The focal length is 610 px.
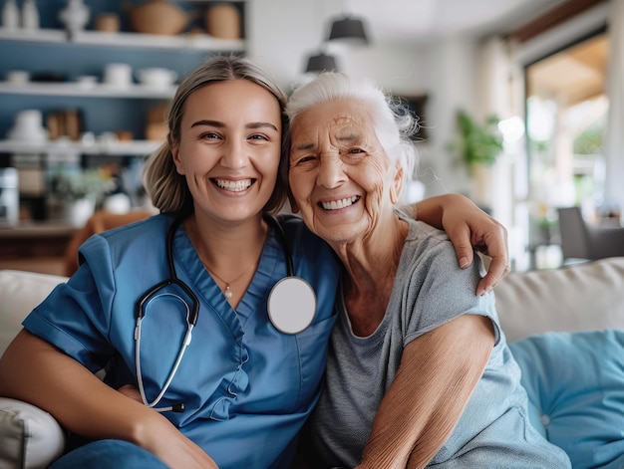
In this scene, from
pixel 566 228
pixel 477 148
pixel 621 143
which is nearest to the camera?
pixel 566 228

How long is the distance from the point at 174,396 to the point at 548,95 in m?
7.82

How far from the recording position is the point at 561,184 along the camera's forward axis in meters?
7.43

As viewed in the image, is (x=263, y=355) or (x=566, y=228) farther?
(x=566, y=228)

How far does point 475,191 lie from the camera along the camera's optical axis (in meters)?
8.20

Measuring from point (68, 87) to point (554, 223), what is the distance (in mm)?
5223

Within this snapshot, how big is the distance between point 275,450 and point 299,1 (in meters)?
4.78

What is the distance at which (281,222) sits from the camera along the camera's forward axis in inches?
59.1

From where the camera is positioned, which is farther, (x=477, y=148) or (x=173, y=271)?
(x=477, y=148)

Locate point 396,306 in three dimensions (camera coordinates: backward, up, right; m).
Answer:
(-1.21, -0.14, 0.17)

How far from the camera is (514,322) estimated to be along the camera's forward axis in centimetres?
165

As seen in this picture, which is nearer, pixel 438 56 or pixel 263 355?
pixel 263 355

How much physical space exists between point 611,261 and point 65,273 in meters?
1.86

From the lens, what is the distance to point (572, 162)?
769 cm

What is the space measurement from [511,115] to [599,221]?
10.4 feet

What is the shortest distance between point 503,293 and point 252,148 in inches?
33.6

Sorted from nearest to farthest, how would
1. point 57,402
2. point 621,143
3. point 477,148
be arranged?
point 57,402 → point 621,143 → point 477,148

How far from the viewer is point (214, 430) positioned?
1.22 meters

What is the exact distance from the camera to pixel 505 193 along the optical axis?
8.04m

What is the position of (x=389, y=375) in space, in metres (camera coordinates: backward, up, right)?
(-1.21, -0.28, 0.15)

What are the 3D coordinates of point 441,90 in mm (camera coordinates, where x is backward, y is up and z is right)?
(-8188, 1935, 1728)

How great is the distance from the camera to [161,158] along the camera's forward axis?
4.66 ft

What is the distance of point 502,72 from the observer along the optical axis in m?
7.89
